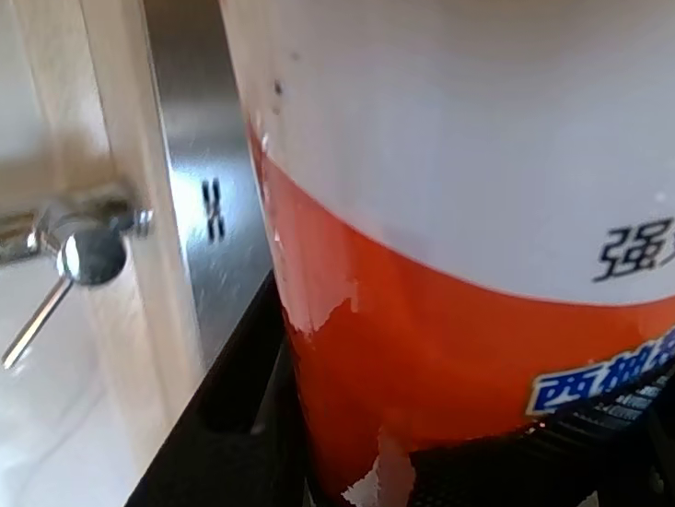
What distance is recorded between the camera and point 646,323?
62mm

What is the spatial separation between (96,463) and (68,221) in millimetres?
322

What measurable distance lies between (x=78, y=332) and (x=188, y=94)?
259 millimetres

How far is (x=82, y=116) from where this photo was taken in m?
0.503

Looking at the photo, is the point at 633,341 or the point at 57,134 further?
the point at 57,134

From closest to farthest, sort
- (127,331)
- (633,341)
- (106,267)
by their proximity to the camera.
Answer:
(633,341) → (106,267) → (127,331)

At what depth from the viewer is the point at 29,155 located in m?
0.491

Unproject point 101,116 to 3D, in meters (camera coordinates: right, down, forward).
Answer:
(-0.191, -0.111, 0.512)

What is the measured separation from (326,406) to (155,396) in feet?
1.998

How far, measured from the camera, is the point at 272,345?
10.5 centimetres

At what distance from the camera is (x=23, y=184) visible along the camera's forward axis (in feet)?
1.623

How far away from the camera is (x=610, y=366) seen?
6.6 centimetres

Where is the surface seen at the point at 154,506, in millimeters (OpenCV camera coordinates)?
(-23, 33, 77)

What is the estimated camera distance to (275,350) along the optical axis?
105mm

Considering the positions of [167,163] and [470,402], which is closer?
[470,402]

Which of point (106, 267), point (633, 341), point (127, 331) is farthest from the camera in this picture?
point (127, 331)

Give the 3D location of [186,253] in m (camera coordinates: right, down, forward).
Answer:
(-0.121, 0.001, 0.497)

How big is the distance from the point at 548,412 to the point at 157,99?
0.430 metres

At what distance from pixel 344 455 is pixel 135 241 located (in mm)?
506

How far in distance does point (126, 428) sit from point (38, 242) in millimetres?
279

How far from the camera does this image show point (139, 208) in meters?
0.482

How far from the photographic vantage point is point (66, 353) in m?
0.572

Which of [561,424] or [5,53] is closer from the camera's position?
[561,424]
